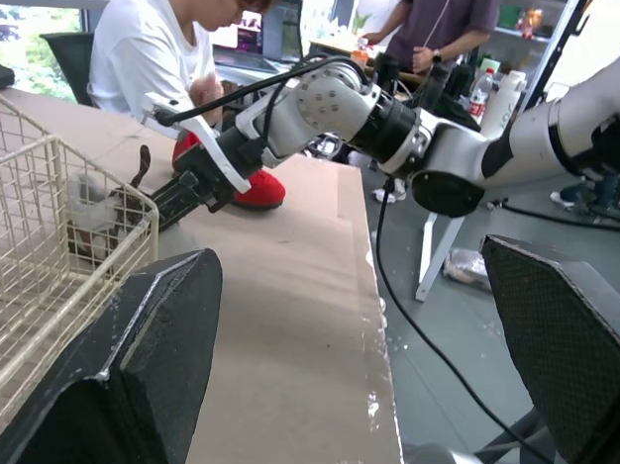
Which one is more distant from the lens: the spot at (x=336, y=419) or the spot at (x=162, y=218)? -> The more distant is the spot at (x=162, y=218).
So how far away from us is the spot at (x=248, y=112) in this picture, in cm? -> Looks like 33.8 cm.
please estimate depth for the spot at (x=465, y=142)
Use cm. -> Maybe 34.6 cm.
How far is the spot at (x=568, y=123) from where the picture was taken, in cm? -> The camera is 27.5 cm from the spot at (x=568, y=123).
